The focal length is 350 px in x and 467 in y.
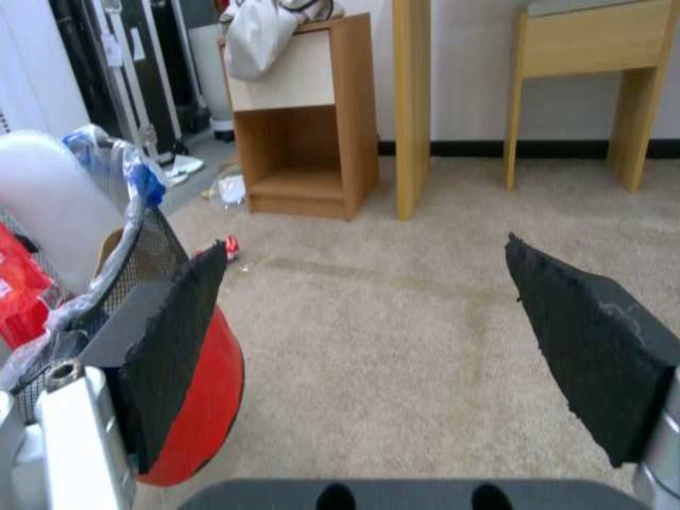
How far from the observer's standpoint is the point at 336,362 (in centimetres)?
67.2

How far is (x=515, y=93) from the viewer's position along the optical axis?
96.7 cm

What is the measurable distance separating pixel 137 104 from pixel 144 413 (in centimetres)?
207.1

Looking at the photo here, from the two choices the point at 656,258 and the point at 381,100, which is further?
the point at 381,100

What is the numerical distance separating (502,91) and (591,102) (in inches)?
10.75

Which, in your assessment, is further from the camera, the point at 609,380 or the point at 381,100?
the point at 381,100

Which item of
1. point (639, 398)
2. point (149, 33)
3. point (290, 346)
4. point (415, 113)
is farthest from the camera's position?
point (149, 33)

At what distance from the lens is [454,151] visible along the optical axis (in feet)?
4.504

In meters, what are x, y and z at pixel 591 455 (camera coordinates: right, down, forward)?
(0.348, 0.208, 0.476)

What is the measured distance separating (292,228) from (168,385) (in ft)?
3.421

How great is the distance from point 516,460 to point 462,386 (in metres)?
0.121

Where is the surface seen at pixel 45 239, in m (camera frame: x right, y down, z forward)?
(-0.298, -0.012, 0.349)

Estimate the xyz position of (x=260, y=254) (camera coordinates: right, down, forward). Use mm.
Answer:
(-235, -3, 1024)

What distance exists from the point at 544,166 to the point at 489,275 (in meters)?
0.580

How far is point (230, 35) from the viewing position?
36.76 inches

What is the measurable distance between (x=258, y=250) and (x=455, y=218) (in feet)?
1.934

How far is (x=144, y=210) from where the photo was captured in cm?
29.4

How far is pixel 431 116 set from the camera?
1.372m

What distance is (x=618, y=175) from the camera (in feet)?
3.431

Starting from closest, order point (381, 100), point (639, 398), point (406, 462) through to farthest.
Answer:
point (639, 398) → point (406, 462) → point (381, 100)

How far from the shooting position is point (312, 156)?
140.5cm

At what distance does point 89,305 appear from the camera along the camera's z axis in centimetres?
25.1
